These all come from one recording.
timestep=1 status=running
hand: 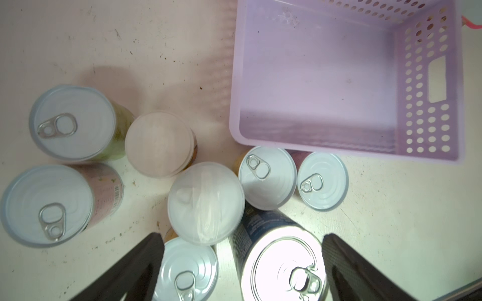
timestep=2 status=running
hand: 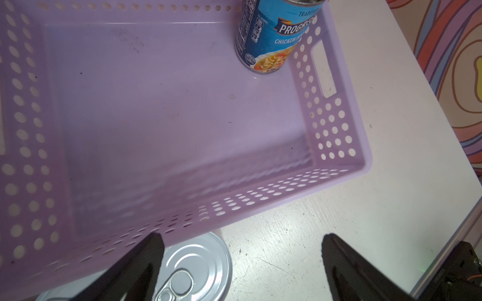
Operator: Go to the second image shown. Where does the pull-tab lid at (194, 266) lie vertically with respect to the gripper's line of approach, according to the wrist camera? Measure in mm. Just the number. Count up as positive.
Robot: -66
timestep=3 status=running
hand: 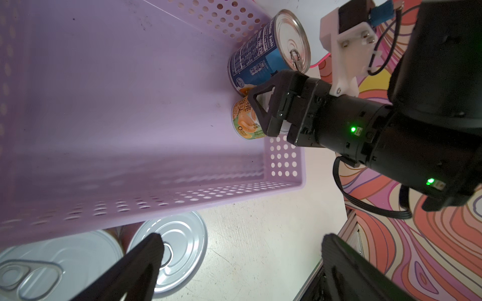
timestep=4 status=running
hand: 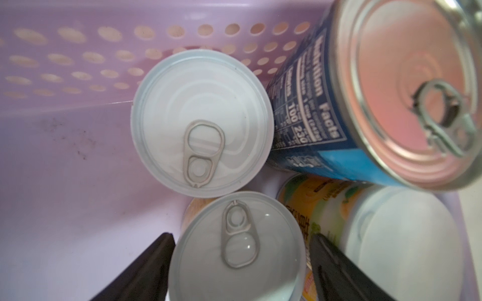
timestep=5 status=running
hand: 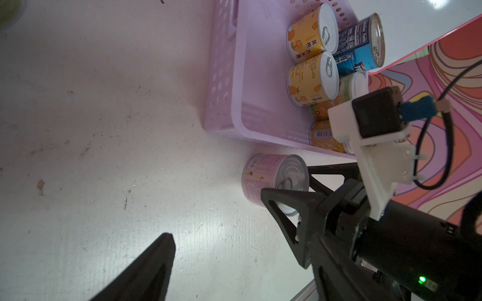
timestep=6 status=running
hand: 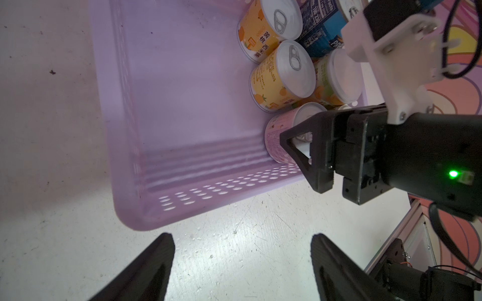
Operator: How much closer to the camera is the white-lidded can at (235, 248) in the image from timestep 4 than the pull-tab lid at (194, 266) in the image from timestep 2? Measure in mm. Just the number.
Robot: 57
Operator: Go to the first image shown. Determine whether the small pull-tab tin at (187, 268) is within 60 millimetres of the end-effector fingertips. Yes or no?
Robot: no
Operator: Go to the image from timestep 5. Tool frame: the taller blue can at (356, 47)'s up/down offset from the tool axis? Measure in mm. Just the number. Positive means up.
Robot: 103
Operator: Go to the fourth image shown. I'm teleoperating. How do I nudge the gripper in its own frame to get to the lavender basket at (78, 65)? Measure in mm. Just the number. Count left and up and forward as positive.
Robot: [89, 84, 39]
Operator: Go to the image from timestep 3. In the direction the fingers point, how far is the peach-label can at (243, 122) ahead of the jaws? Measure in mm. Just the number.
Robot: 201
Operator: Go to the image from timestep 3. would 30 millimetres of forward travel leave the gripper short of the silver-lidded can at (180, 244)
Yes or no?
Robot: yes
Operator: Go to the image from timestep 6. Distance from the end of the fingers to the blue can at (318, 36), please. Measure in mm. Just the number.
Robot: 268
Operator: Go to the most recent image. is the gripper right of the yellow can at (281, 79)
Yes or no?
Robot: no
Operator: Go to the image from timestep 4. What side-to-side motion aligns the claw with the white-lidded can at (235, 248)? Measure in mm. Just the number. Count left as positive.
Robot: 4
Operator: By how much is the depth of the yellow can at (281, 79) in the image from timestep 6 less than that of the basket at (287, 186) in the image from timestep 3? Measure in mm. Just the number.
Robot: 49
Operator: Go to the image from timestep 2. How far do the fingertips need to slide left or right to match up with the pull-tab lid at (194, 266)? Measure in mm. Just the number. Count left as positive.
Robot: 41
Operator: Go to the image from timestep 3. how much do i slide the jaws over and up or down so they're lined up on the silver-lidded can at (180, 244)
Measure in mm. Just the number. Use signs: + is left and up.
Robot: [60, -65]
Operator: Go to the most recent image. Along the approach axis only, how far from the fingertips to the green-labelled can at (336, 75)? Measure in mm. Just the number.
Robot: 186
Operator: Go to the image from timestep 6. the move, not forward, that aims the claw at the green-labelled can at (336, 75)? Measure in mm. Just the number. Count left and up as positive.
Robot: [-130, 67]
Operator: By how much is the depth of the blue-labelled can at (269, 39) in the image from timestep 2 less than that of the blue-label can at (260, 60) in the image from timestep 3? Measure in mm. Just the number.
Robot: 56
